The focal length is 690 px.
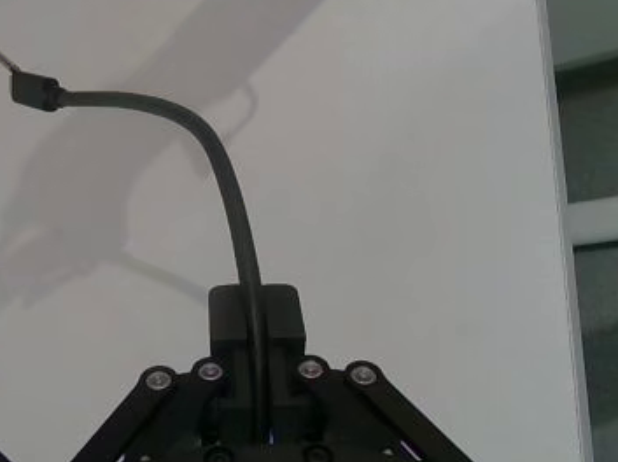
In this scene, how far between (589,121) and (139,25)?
829mm

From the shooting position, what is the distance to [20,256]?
0.389 meters

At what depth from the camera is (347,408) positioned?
14.9cm

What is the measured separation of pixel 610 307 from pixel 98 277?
778 millimetres

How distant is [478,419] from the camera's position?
0.787 ft

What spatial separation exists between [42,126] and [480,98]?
11.23 inches

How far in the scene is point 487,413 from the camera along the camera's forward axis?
9.43 inches

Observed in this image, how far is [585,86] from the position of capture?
1.099 m

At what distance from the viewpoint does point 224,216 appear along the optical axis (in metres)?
0.331

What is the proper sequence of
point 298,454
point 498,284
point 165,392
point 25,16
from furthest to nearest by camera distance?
point 25,16 → point 498,284 → point 165,392 → point 298,454

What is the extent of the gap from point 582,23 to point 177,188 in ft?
2.578

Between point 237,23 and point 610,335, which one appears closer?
point 237,23

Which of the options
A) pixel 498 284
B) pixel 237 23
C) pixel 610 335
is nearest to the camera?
pixel 498 284

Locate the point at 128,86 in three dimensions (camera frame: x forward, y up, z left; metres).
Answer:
(0.408, 0.087, 0.109)

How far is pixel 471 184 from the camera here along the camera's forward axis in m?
0.279

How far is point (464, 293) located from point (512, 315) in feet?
0.061

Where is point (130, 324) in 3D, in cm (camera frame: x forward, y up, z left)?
(32.8, -4.6, 8.7)

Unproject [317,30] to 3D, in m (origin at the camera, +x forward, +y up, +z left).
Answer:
(0.354, 0.102, -0.004)

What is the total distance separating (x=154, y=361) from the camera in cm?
31.1

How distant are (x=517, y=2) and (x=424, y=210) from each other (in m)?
0.103

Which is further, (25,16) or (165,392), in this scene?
(25,16)

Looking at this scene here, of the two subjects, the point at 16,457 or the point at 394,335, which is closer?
the point at 394,335

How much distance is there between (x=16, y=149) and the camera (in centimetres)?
44.0
